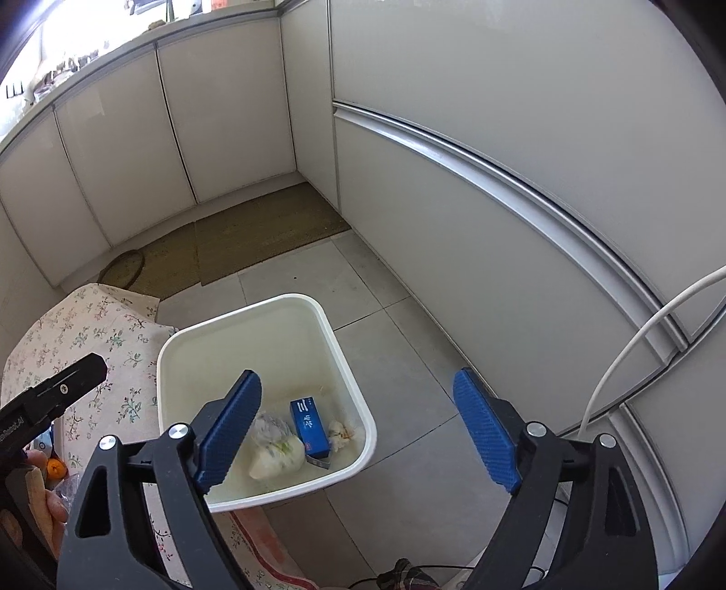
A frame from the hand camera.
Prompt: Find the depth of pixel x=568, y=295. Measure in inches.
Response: Looks like 9.2 in.

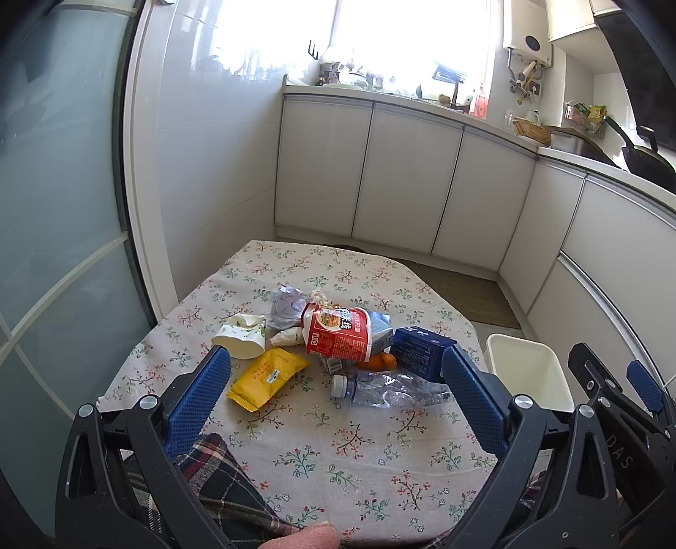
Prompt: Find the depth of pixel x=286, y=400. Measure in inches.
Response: Looks like 13.2 in.

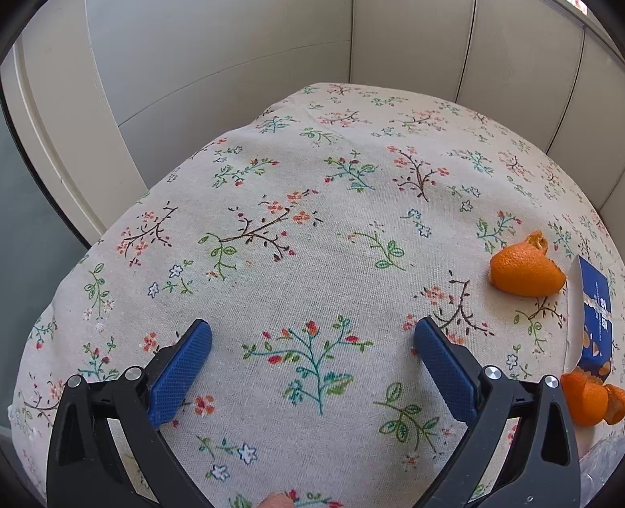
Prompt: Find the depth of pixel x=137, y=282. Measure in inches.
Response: Looks like 5.0 in.

